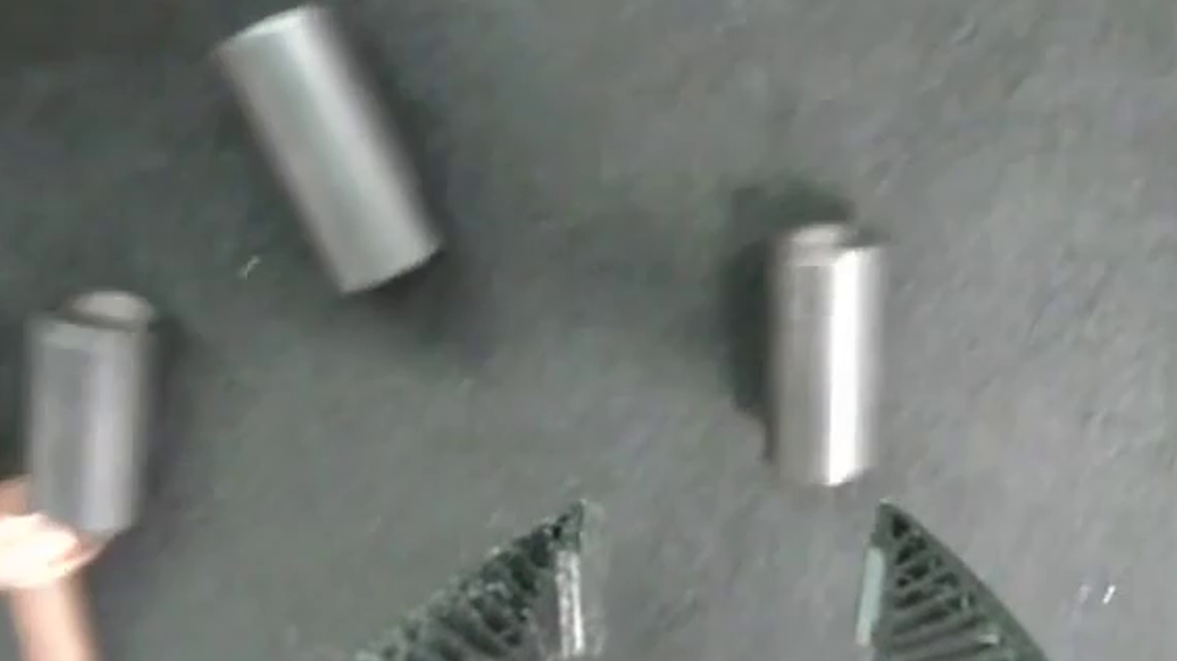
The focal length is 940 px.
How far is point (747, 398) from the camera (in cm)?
15.3
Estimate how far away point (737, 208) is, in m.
0.14
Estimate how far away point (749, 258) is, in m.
0.14
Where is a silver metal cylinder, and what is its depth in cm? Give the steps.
Position in the image: (826, 356)
Edge pixels: (822, 485), (829, 224)
Apparent span = √((829 − 822)² + (485 − 224)²) = 261 px
Actual span ≈ 3.9 cm
Depth = focal length × actual span ÷ apparent span = 940 × 3.9 ÷ 261 = 14.0 cm
